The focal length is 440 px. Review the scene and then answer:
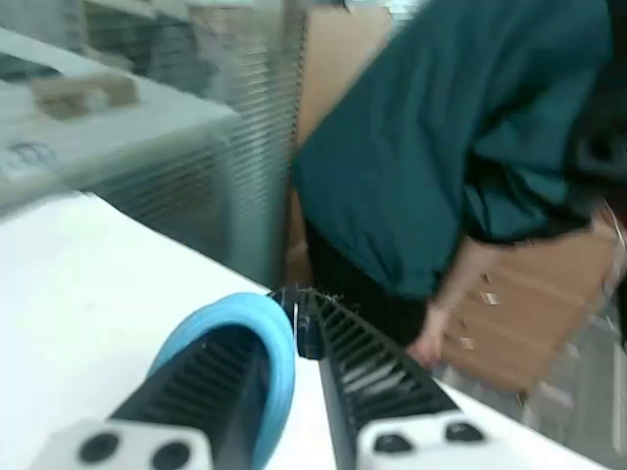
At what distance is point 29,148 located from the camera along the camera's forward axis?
2.137 feet

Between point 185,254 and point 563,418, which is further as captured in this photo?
point 563,418

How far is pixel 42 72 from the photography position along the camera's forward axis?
0.626 m

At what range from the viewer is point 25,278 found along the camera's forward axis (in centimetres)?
54.0

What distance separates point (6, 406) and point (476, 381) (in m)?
1.396

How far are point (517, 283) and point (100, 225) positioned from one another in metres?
1.064

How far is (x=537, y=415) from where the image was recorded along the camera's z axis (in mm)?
1427

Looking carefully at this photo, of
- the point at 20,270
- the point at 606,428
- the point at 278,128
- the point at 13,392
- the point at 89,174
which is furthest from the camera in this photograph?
the point at 606,428

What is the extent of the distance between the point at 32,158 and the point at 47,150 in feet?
0.081

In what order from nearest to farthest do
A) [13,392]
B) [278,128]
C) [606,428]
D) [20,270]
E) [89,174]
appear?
[13,392] < [20,270] < [89,174] < [278,128] < [606,428]

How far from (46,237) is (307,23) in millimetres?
761

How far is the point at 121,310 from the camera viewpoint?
1.689ft

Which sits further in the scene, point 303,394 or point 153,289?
point 153,289

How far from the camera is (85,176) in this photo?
749 millimetres

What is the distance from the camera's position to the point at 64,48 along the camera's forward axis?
638 mm

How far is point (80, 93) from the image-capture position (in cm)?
68.8

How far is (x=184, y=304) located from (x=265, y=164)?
2.260ft

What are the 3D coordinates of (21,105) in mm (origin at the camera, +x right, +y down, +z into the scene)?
(-423, -182, 618)

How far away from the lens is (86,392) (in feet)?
1.392

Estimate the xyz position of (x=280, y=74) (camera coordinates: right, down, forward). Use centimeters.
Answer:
(-10.3, -39.3, 108.4)

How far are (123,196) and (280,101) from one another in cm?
47.5

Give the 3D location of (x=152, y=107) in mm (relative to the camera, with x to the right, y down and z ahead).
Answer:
(-313, -235, 813)
